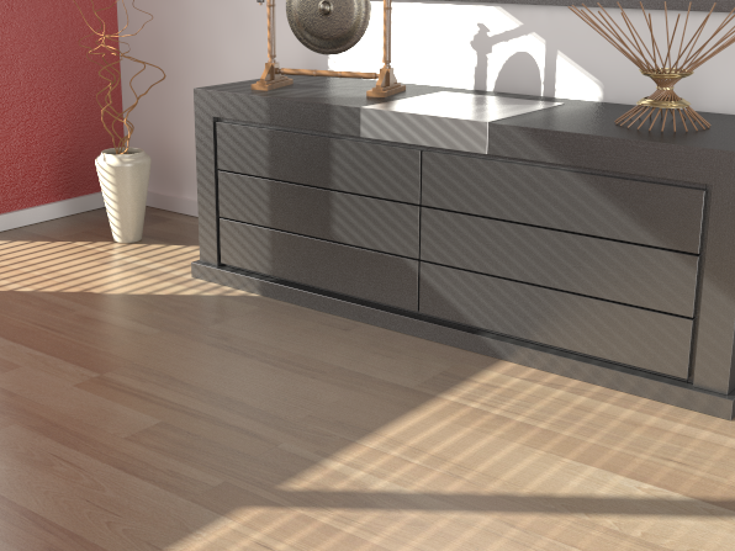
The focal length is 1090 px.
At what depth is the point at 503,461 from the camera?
2.29 meters

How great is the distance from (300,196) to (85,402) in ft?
3.04

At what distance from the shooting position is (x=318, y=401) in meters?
2.58

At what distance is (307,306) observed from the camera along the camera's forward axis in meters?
3.22

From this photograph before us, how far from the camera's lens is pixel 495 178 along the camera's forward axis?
275cm

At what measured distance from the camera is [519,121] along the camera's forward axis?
8.99ft

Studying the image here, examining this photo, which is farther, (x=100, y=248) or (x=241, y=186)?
(x=100, y=248)

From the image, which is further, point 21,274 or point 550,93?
point 21,274

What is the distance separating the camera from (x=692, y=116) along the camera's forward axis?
2.75 meters

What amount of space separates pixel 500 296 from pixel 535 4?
92cm

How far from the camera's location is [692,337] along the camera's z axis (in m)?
2.54

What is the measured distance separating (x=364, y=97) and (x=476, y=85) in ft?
1.39

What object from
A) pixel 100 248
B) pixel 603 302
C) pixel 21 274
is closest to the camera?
pixel 603 302

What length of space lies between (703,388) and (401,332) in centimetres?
84

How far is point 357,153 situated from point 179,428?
0.96m

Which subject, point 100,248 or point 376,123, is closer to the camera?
point 376,123

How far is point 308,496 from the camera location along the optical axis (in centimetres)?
215

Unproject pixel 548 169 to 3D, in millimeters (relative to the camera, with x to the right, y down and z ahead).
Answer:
(435, -256, 2649)

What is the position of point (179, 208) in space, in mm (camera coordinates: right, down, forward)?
(-744, -264, 4299)

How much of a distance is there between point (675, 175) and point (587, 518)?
0.83m

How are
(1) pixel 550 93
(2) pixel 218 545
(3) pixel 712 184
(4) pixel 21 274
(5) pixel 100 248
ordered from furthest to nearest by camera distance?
(5) pixel 100 248 → (4) pixel 21 274 → (1) pixel 550 93 → (3) pixel 712 184 → (2) pixel 218 545

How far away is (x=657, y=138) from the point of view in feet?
8.24

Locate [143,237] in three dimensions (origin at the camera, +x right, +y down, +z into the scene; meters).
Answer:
(-0.82, -0.14, 3.96)
